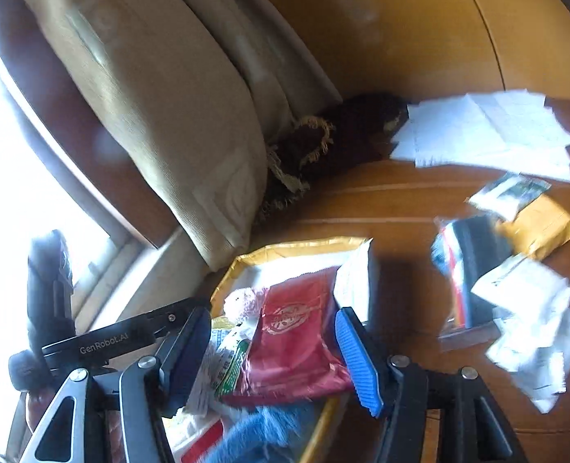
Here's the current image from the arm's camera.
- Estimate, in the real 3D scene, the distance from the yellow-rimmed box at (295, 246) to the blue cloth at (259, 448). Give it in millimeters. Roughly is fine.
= 194
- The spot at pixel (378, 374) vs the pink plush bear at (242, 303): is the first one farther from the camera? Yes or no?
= No.
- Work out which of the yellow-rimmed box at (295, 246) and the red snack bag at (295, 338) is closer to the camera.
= red snack bag
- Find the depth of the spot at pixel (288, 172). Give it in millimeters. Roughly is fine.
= 426
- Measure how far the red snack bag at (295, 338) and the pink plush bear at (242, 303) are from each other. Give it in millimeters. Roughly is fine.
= 121
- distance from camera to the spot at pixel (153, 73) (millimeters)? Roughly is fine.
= 241
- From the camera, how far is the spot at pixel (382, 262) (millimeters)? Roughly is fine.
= 245
